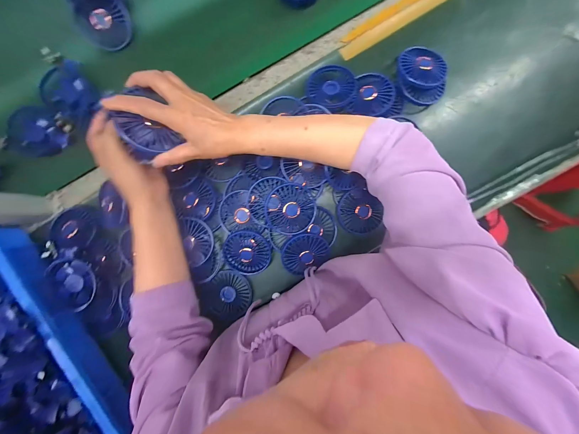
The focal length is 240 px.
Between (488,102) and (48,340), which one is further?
(488,102)

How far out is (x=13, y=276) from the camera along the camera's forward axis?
38.0 cm

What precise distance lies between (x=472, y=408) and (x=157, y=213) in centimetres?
38.6

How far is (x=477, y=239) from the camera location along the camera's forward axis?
21.0 centimetres

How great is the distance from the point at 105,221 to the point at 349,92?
0.496 metres

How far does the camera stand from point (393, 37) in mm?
450

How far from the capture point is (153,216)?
1.147 ft

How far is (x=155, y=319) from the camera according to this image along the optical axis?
34.8 cm

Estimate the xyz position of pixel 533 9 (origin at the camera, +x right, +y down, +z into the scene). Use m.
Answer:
(0.438, -0.373, 0.438)

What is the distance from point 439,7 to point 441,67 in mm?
123

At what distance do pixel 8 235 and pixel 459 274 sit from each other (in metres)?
0.657

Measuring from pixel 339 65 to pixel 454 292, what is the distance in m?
0.420

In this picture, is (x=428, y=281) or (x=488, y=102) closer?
(x=428, y=281)

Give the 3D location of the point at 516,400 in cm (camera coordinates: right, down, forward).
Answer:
(13.7, 11.0, 14.7)

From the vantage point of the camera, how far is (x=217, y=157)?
1.106 ft

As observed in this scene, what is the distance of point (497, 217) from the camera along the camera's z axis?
0.683 m

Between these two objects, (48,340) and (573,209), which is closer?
(48,340)

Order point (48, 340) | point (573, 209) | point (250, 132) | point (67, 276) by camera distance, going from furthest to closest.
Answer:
point (573, 209)
point (67, 276)
point (48, 340)
point (250, 132)

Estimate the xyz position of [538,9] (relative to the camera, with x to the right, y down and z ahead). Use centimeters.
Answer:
(44.9, -37.3, 43.8)

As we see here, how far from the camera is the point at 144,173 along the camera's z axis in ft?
1.089

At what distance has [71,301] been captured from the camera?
1.357 ft

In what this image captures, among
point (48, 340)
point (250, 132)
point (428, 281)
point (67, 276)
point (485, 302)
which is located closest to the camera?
point (485, 302)

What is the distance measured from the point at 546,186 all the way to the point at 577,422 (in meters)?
1.260
